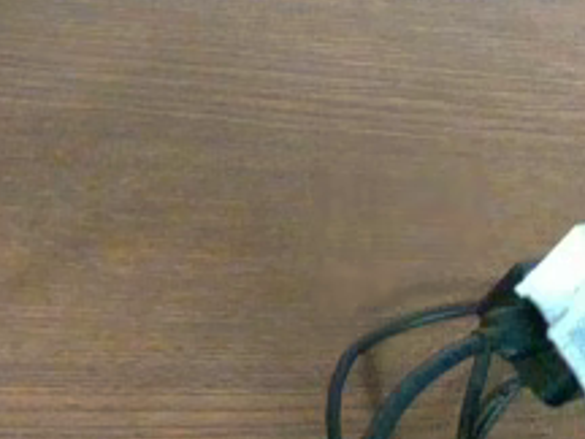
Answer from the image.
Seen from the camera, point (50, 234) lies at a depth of 41 centimeters.
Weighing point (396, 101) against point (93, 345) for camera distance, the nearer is point (93, 345).
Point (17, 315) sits 39 centimeters from the camera.
